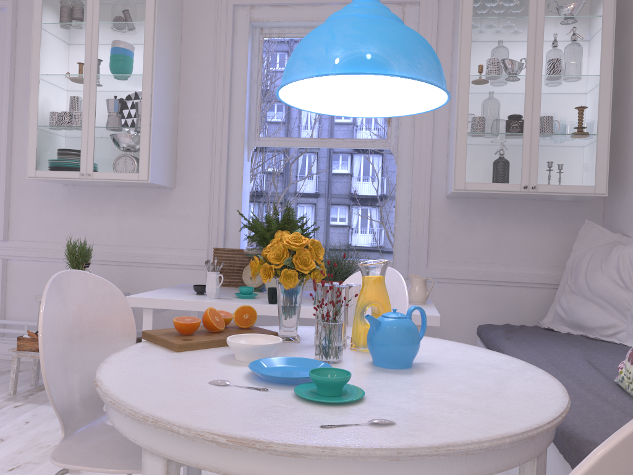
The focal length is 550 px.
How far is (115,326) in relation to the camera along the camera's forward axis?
1.57 meters

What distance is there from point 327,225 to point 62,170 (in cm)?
394

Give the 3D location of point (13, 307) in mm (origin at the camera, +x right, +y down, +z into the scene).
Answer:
(-2150, 493, 3887)

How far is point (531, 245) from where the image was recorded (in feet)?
11.1

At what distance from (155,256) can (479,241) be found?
2135 mm

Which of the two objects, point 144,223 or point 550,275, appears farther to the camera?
point 144,223

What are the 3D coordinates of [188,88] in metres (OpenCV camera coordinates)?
(-0.87, -1.01, 3.71)

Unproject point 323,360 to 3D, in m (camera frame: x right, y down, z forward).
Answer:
(0.02, 0.32, 1.42)

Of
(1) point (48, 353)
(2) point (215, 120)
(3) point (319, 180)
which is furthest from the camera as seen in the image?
(3) point (319, 180)

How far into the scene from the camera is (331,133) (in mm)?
3719

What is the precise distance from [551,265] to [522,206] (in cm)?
41

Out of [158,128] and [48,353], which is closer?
[48,353]

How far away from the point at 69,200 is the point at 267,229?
167 centimetres

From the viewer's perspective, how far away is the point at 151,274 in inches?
147

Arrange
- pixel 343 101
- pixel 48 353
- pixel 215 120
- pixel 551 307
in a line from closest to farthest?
pixel 48 353 < pixel 343 101 < pixel 551 307 < pixel 215 120

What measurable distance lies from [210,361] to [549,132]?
241 cm

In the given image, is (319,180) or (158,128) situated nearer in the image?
(158,128)

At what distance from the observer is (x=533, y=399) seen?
117 cm

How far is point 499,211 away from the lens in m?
3.42

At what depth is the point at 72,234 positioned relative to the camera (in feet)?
12.6

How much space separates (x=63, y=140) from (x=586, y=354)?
314cm

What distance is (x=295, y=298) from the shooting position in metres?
1.66

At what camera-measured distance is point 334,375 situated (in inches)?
46.1
